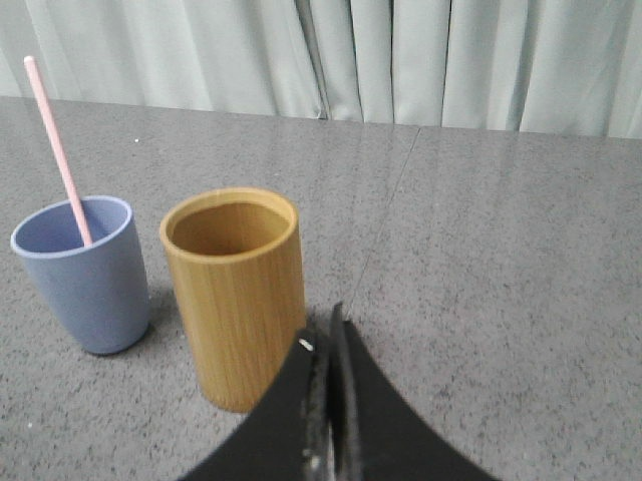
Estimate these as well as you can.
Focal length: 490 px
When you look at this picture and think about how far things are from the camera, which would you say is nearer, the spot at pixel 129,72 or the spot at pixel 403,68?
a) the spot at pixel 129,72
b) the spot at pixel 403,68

b

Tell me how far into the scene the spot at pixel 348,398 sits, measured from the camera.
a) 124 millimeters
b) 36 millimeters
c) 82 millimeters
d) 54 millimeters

c

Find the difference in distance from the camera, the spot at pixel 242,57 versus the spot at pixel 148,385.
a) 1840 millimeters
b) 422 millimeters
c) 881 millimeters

b

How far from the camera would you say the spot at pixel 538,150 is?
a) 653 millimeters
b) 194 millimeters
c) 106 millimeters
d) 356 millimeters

a

